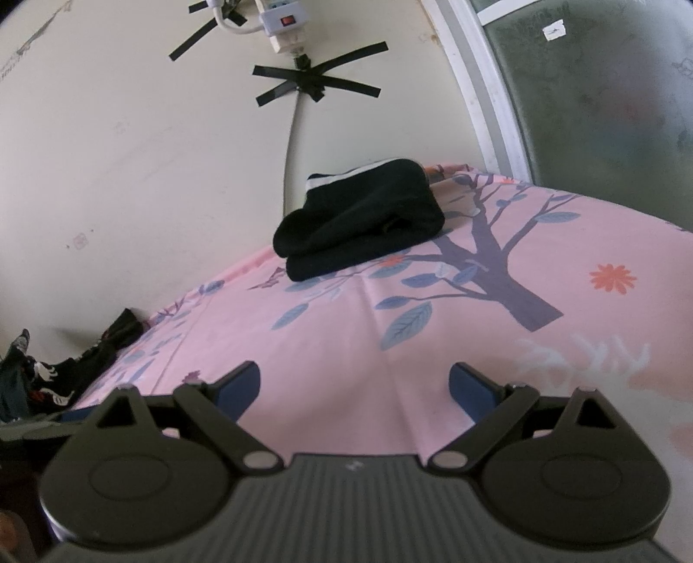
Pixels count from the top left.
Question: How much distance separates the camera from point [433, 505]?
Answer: about 0.045 m

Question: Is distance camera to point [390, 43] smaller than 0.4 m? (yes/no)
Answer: no

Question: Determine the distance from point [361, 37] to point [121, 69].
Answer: about 0.508 m

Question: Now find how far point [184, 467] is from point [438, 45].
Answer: about 0.823 m

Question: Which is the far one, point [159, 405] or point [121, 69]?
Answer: point [121, 69]

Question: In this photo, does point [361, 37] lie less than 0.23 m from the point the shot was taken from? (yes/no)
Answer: no

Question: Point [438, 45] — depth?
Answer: about 0.564 m

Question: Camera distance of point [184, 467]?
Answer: about 0.051 m

